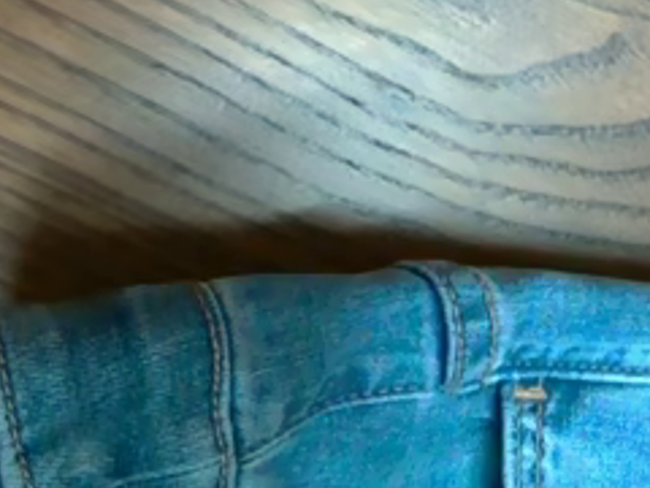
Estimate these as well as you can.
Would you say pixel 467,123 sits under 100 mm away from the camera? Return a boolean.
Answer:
False
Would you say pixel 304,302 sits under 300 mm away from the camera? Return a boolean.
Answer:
True
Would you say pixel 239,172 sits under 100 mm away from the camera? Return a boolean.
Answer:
False
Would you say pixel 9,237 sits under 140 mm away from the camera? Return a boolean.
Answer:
False
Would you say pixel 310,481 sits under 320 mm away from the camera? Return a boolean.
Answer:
True
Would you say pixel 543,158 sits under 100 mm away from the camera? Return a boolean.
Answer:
False
